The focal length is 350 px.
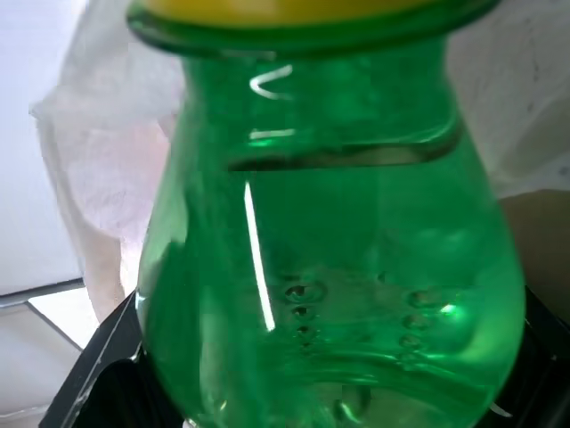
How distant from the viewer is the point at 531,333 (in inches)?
2.60

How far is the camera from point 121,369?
0.210 feet

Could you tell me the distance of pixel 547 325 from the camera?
0.217 feet

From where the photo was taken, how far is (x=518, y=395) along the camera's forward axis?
0.07 m

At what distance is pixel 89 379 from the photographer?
0.06 m

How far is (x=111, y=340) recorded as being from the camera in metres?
0.07

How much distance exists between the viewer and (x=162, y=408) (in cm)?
7.0

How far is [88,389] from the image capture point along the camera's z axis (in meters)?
0.06
